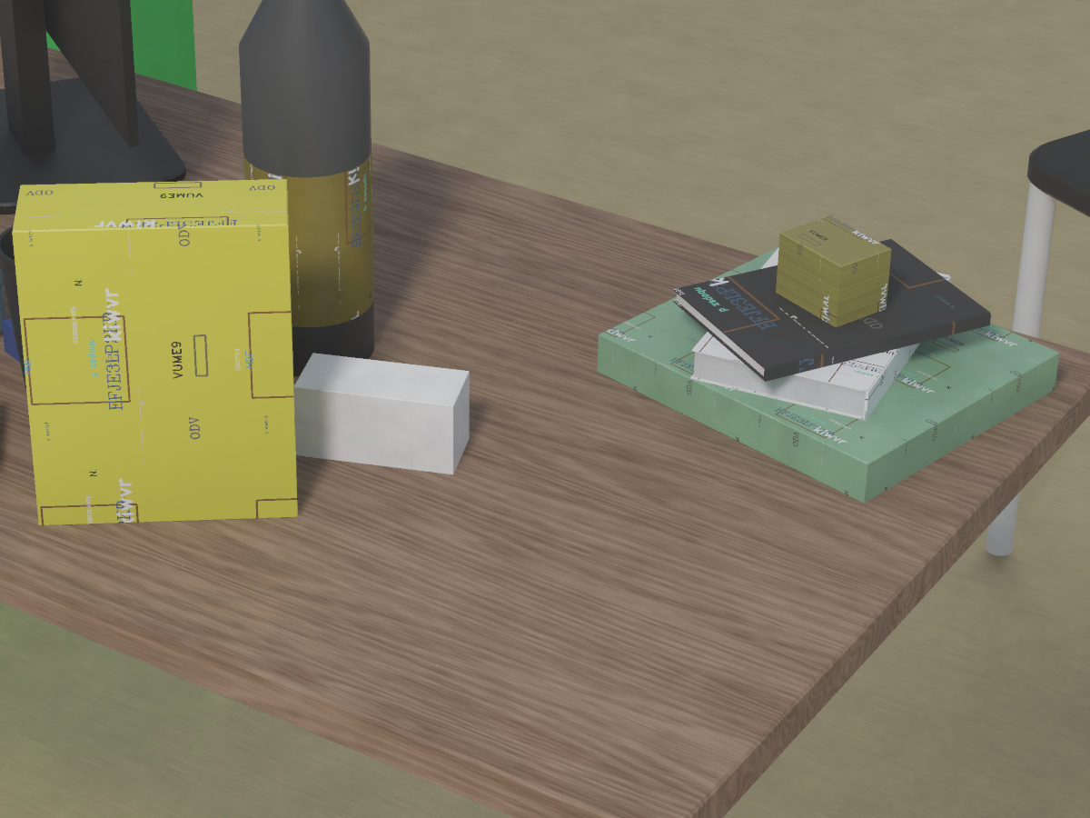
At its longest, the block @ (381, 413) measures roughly 0.12m.
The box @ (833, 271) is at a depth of 1.83m.
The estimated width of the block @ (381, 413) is 0.07m.
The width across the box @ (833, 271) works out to 0.08m.
